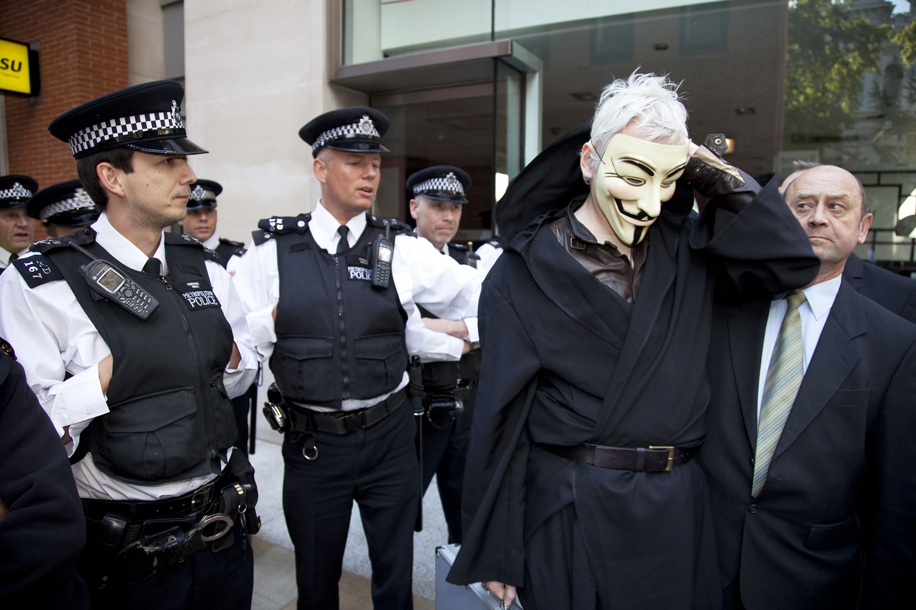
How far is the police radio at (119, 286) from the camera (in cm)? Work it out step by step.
Endpoints: (69, 242), (154, 311)
Real size ≈ 34.7 cm
Size in the image = √((154 - 69)² + (311 - 242)²) = 109 px
Focal length ≈ 580 px
Distance from the camera = focal length × real size / size in the image = 580 × 34.7 / 109 = 184.6 cm
